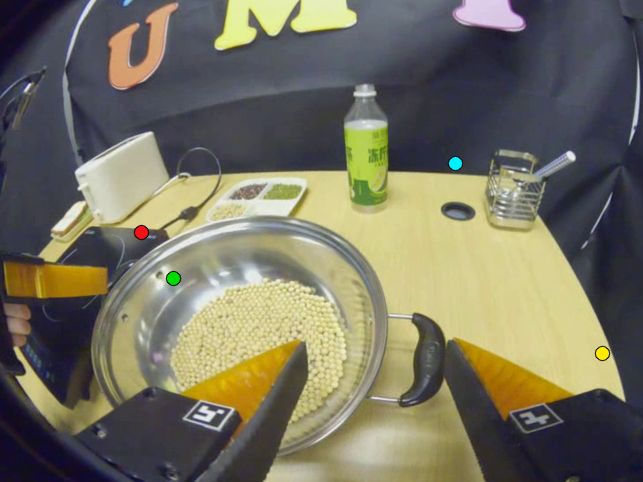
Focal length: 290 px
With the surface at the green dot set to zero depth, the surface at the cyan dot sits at 34.9 cm.
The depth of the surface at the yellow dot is 15.7 cm.
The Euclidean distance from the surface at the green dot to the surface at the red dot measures 15.7 cm.
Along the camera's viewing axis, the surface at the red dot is 37.8 cm out.
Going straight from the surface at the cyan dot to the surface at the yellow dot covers 60.5 cm.
